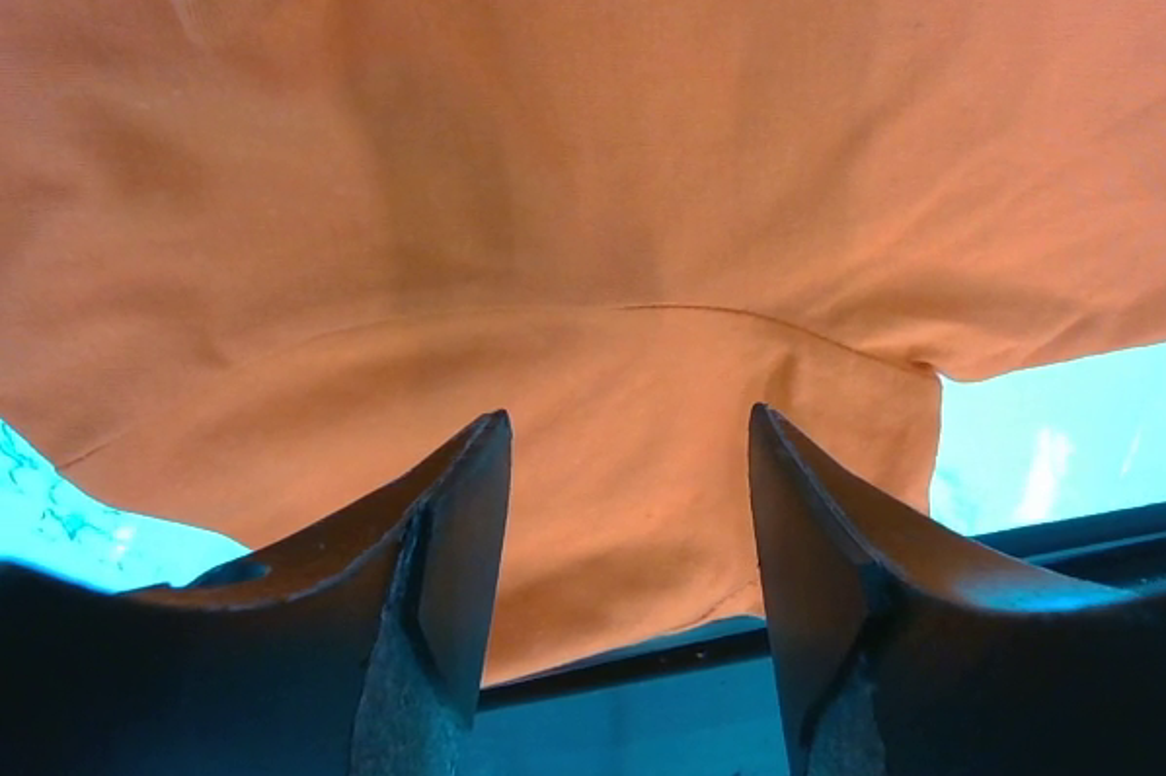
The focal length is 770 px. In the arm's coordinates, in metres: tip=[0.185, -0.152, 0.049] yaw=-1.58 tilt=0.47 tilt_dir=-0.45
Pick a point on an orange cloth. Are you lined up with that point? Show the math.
Orange cloth: at (396, 151)
Going straight down, the gripper lands at: (592, 337)
Gap right in the image ≈ -0.039 m
Gap up in the image ≈ 0.048 m
Image right, in the arm's axes = (cos(yaw), sin(yaw)) = (cos(-1.58), sin(-1.58)) = (-0.009, -1.000)
Image up, in the arm's axes = (-sin(yaw), cos(yaw)) = (1.000, -0.009)
Move = gap right * image right + gap up * image up = -0.039 * (-0.009, -1.000) + 0.048 * (1.000, -0.009) = (0.048, 0.039) m
New position = tip + move = (0.185, -0.152) + (0.048, 0.039) = (0.233, -0.113) m
Length of the move = sqrt(0.048^2 + 0.039^2) = 0.062 m
Lined up (within 0.02 m)? 0.062 >= 0.02, so no
